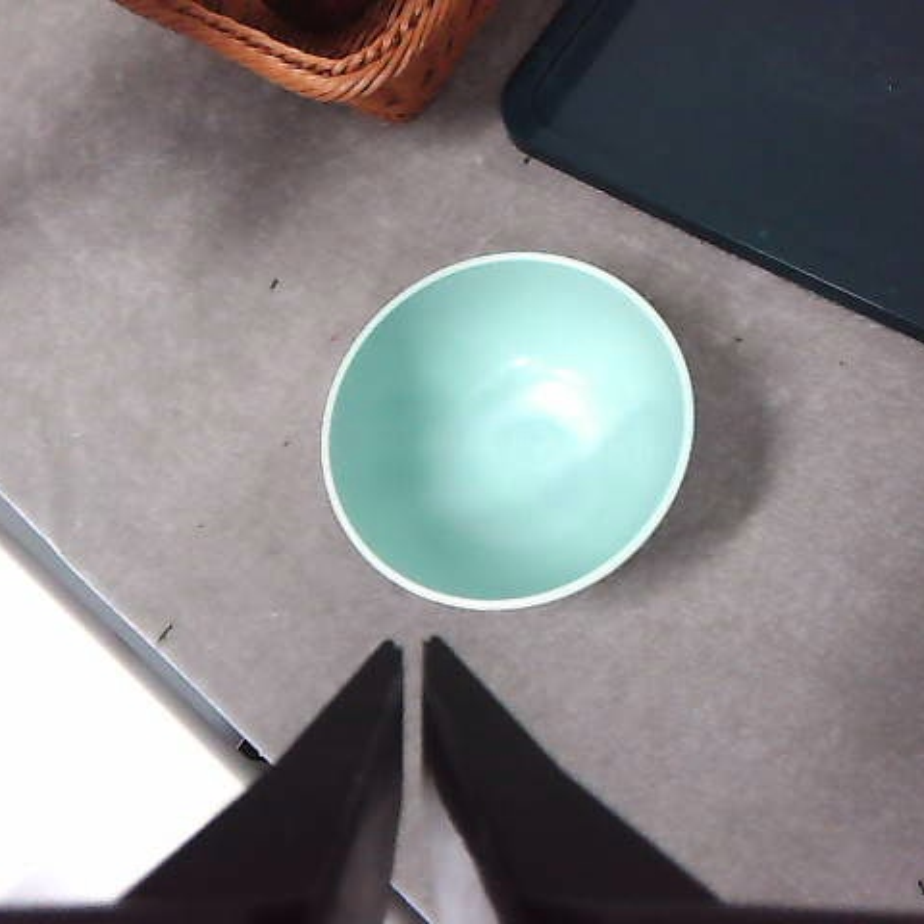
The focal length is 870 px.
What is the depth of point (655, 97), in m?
0.351
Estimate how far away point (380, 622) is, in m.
0.329
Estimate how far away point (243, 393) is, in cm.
37.9
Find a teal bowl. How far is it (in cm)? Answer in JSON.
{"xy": [511, 430], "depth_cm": 33.2}
